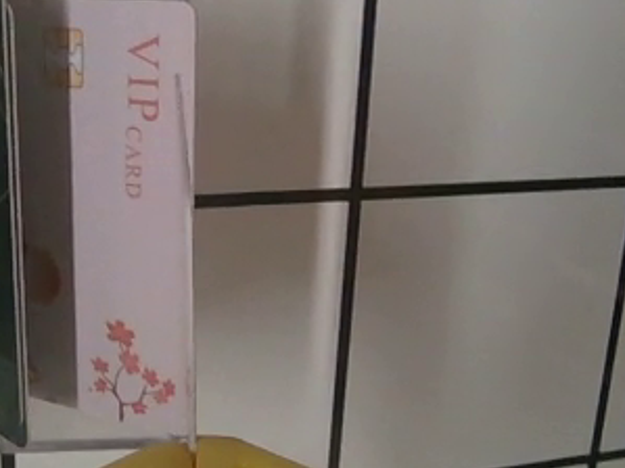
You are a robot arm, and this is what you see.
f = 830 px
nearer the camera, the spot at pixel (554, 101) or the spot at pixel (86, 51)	spot at pixel (86, 51)
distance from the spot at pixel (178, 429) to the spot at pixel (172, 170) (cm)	5.3
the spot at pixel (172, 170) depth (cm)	15.2
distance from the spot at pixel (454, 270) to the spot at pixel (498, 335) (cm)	3.0
